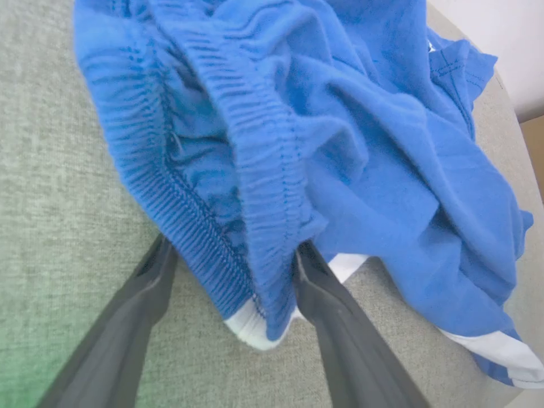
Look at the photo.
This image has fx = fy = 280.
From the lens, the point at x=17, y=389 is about 2.6in away.
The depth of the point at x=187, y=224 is 3.3in.
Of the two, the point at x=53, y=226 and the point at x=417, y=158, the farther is the point at x=417, y=158.
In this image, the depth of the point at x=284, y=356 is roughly 4.4in.
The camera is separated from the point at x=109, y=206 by 3.2in.
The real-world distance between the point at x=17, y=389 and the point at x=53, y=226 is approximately 1.7in.
